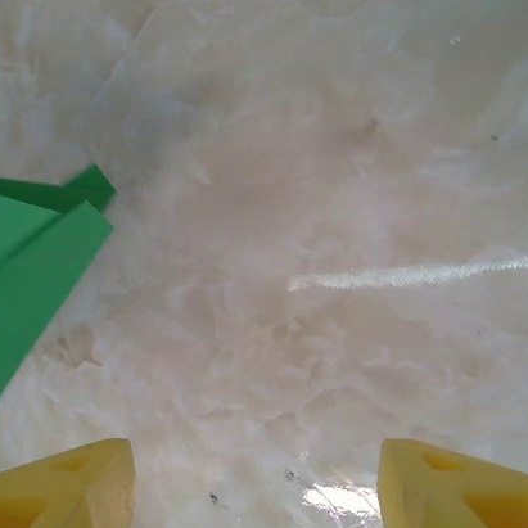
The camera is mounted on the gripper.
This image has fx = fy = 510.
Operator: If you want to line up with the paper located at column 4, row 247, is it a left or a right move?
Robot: For the paper located at column 4, row 247, it's left.
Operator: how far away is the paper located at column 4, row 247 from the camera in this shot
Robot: 17.3 cm from the camera.
